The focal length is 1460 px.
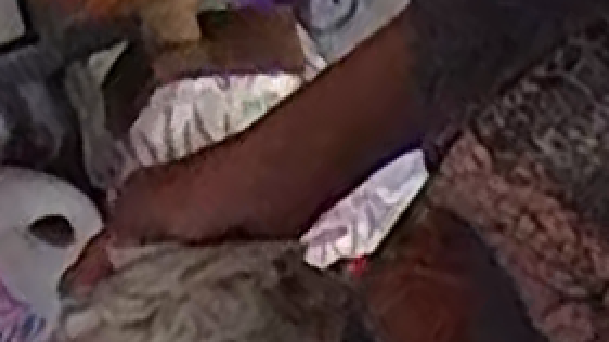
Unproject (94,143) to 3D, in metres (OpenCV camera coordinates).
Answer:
(-0.191, -0.025, 1.323)

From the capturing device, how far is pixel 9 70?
1.161 meters

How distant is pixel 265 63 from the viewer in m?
1.224

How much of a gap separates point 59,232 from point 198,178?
687 mm

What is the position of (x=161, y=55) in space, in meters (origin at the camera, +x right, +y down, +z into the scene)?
(-0.115, -0.093, 1.169)

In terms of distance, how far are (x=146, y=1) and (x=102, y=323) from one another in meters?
0.505

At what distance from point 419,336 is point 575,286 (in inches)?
5.51

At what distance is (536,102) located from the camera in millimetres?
322

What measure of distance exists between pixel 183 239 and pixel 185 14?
0.537m

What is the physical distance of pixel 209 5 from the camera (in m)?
1.157

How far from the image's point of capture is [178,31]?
1161 millimetres

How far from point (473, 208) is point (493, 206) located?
1.1 cm

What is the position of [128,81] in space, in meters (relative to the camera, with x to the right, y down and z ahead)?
(-0.141, -0.072, 1.171)

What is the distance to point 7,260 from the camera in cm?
128.6

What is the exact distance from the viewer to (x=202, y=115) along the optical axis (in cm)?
132.3

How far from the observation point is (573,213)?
34.2 centimetres

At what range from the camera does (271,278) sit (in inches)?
25.13
